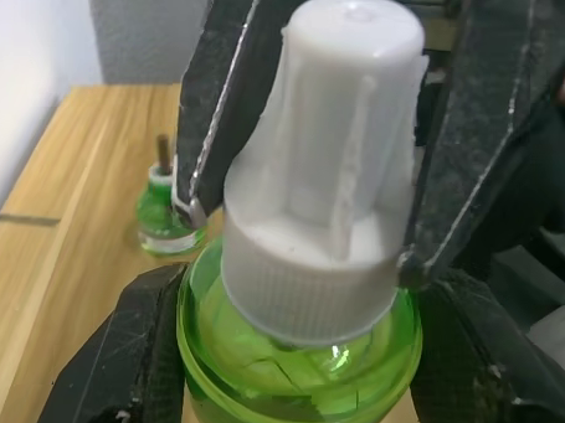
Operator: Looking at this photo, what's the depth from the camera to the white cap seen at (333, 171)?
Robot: 5.4 centimeters
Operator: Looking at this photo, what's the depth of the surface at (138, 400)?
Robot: 5.9 centimeters
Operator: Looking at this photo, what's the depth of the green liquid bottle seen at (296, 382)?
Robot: 6.7 centimeters
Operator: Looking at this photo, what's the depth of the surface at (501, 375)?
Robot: 6.2 centimeters
